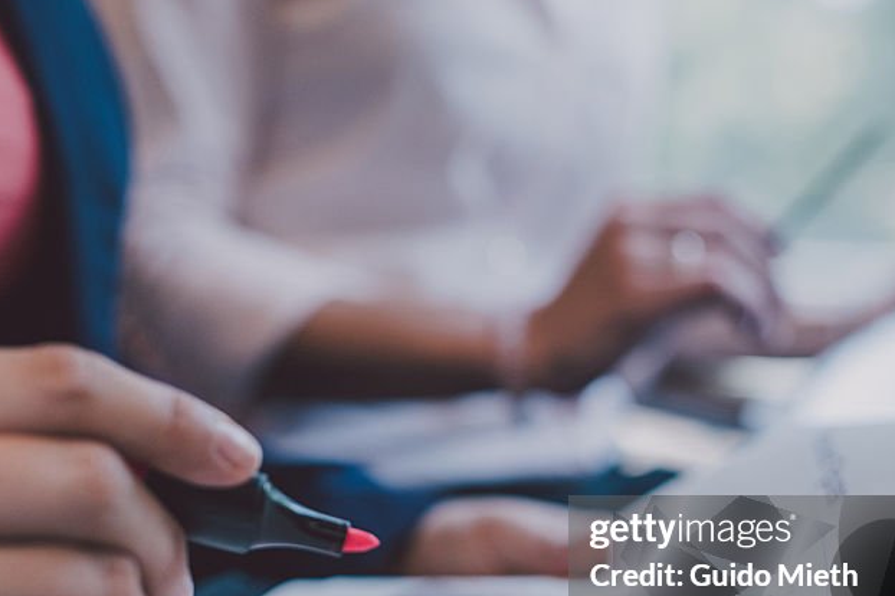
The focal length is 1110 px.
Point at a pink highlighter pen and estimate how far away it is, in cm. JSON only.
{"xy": [255, 517], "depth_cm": 23.5}
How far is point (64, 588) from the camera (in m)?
0.210
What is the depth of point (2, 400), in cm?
21.1
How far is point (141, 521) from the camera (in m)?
0.219
